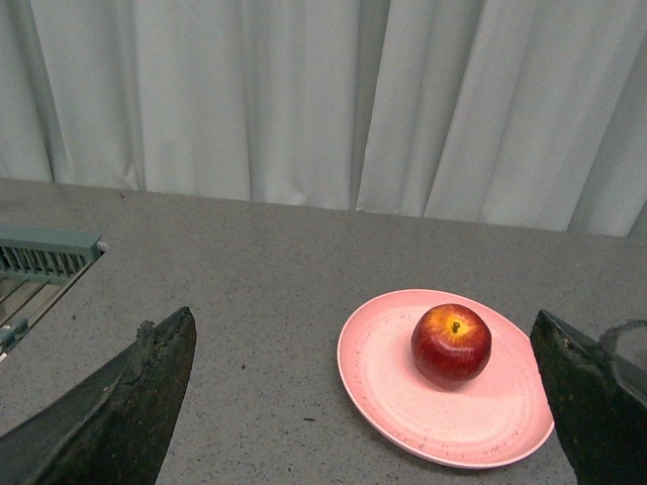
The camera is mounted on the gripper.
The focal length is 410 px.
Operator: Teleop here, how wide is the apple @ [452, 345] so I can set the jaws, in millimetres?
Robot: 82 millimetres.
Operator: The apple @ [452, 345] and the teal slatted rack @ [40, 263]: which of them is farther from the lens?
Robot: The teal slatted rack.
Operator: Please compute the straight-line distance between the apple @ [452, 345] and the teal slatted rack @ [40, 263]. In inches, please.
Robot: 25.3 inches.
